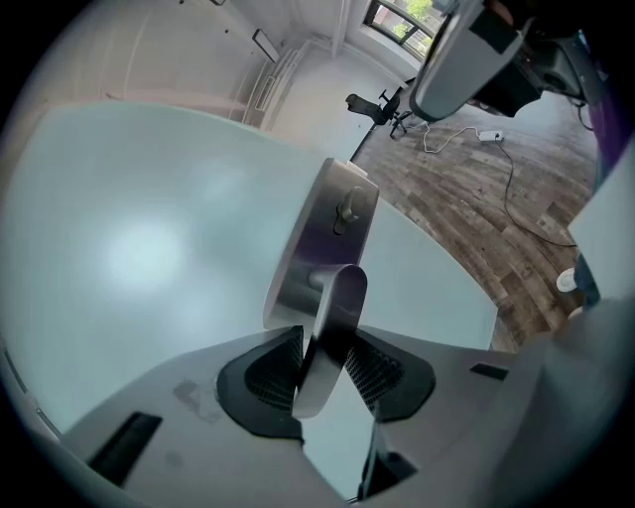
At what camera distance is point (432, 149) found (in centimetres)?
124.3

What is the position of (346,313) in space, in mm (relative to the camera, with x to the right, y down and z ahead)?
(17, 37, 87)

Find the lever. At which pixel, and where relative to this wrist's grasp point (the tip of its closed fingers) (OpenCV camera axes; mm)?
(332, 318), offset (0, -14, -26)

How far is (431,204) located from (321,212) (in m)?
1.460

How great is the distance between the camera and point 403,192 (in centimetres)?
154.0

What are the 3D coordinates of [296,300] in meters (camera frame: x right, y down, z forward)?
(-0.019, 0.039, 0.121)

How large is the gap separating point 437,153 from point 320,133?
3321 mm

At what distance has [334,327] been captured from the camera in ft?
0.275

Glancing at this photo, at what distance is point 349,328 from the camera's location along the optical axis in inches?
3.42

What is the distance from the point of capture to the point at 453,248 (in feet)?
2.695

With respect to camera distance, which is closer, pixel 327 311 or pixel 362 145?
pixel 327 311

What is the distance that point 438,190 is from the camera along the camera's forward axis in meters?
1.083

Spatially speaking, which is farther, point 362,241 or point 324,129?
point 324,129

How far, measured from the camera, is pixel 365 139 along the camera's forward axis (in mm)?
3686

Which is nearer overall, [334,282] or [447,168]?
[334,282]

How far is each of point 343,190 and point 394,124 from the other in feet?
11.019

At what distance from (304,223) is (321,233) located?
1.8 centimetres

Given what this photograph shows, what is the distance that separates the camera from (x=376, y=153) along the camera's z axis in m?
2.626
